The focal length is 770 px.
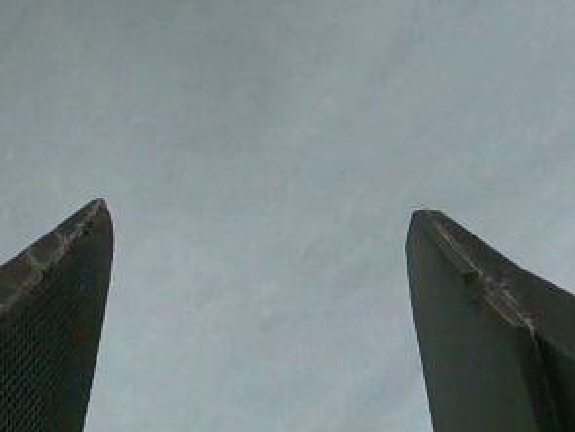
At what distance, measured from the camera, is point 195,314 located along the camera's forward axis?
25.4 centimetres

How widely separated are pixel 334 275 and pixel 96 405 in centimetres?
8.9

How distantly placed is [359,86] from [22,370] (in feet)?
0.527

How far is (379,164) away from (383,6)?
0.169ft

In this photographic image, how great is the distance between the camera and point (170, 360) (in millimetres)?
259

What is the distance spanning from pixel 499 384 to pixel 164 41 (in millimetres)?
149

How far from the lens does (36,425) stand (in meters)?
0.103

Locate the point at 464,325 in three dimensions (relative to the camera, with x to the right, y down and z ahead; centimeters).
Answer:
(2.5, 1.5, 11.1)

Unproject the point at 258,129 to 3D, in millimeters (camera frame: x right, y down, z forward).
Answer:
(-9, -27, 232)

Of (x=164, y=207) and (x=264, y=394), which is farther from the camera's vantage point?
(x=264, y=394)

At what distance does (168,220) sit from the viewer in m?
0.236

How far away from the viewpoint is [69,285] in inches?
4.61

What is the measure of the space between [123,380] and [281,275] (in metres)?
0.062

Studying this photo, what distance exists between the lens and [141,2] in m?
0.206

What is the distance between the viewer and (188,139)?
0.227 metres

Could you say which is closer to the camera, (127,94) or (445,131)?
(127,94)

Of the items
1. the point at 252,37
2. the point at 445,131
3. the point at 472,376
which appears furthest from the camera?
the point at 445,131

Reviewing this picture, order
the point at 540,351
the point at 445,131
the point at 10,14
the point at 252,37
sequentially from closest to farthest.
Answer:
the point at 540,351 < the point at 10,14 < the point at 252,37 < the point at 445,131

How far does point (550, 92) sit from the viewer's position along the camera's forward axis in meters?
0.255

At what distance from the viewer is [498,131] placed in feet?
0.842

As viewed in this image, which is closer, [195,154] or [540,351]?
[540,351]

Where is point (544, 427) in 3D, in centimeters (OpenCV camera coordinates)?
(2.6, 2.1, 8.1)

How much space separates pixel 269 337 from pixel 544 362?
189mm
